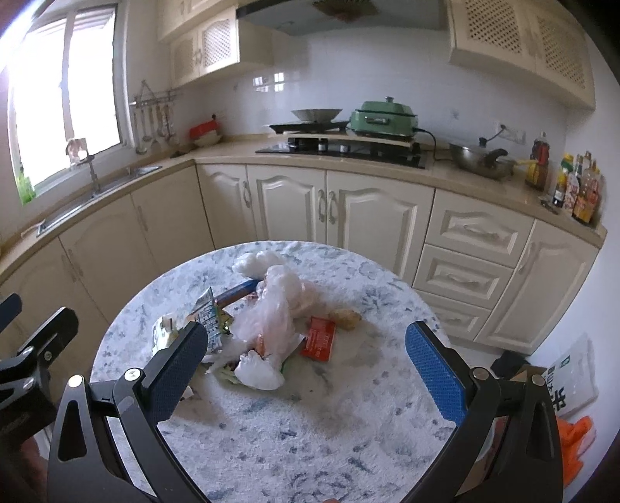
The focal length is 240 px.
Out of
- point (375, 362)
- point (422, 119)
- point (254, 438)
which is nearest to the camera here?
point (254, 438)

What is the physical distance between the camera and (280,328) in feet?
0.886

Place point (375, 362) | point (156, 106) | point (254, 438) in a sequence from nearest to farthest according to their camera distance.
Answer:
point (254, 438), point (375, 362), point (156, 106)

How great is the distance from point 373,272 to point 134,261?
1.228 m

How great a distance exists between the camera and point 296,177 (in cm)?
95.0

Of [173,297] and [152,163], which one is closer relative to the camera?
[173,297]

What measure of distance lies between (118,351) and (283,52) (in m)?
1.700

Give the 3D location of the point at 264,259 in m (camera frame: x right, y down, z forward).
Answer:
(-0.065, 0.009, 0.384)

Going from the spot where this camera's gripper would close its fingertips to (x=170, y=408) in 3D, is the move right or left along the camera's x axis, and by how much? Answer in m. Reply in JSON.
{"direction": "left", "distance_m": 0.052}

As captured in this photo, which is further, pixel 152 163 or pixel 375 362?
pixel 152 163

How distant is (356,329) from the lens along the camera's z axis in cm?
33.1

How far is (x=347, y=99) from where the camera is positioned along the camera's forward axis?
3.777ft

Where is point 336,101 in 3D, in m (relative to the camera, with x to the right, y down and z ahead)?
(0.186, -0.896, 1.187)

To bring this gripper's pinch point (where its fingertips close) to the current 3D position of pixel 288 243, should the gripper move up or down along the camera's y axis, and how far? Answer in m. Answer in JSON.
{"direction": "up", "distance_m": 0.060}

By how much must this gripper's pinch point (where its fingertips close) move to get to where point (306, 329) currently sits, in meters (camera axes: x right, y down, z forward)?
(0.002, 0.071, 0.206)

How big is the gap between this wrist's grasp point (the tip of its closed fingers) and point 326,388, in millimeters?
181

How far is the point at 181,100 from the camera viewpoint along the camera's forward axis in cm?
141.8

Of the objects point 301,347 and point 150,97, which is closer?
point 301,347

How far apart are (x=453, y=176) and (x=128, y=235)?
1.482 meters

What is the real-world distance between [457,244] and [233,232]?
115.7 centimetres

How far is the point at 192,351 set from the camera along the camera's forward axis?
92 millimetres

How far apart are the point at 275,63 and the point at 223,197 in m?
0.980

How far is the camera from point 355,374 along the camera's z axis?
0.270 metres

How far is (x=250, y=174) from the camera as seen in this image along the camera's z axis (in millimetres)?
1067

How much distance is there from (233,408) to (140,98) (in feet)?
6.312

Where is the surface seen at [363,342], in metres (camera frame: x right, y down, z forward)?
(0.081, 0.122, 0.310)

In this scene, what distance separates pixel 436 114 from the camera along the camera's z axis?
956mm
